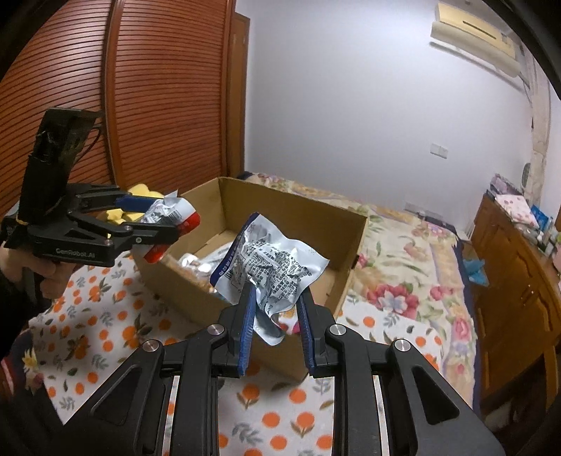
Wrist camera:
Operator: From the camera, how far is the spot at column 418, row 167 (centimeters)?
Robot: 154.2 centimeters
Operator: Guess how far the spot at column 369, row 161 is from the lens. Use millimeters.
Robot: 1747 millimeters
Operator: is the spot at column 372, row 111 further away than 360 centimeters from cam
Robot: no
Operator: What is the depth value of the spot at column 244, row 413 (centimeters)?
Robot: 18.3 centimeters
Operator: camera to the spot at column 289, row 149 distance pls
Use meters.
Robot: 2.057 meters
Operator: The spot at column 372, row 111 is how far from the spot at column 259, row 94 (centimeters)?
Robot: 111.1 centimeters
